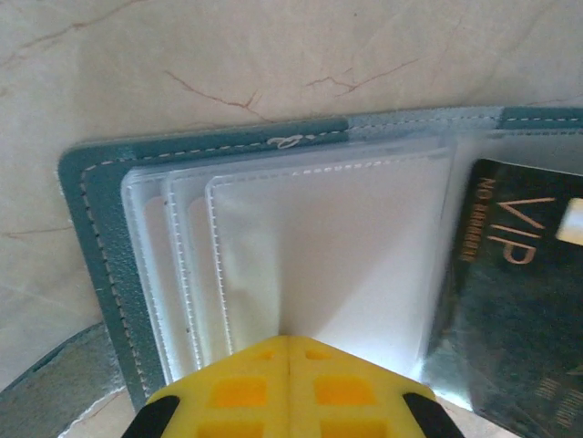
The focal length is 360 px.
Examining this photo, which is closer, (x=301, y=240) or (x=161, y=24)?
(x=161, y=24)

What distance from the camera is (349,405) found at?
0.198 feet

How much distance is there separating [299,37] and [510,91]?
0.06 metres

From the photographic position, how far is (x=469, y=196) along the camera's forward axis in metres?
0.09

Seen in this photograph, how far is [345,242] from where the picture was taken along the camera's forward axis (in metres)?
0.09

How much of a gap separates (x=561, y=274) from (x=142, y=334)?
9.7 centimetres

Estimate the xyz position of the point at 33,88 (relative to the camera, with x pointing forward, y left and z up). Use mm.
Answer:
(59, 42, 22)

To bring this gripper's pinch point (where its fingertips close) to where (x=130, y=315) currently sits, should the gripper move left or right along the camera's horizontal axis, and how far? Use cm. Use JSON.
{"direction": "left", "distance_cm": 3.5}

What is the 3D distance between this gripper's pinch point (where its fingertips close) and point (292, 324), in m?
0.008

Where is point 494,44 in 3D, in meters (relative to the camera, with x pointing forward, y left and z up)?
(0.086, -0.051, 0.043)

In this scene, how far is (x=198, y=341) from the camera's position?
0.09 m

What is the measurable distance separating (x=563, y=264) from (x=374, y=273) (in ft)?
0.14

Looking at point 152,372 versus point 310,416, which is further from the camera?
point 152,372

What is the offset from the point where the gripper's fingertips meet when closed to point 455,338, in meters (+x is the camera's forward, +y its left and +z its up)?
(0.010, -0.048, 0.001)

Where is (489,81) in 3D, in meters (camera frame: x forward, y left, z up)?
(0.091, -0.052, 0.035)

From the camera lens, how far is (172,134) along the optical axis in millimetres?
70

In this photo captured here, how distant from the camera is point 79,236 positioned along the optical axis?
0.231 feet

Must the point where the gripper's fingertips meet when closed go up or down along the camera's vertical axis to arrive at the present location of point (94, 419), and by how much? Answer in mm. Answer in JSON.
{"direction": "down", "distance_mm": 18}

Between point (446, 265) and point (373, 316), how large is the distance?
0.082 ft

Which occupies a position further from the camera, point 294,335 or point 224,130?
point 294,335

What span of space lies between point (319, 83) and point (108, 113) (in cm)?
4.2

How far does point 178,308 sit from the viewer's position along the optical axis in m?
0.08

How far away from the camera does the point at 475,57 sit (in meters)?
0.09

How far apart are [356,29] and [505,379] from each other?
0.10 m

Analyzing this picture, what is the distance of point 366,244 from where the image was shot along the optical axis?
9.0cm
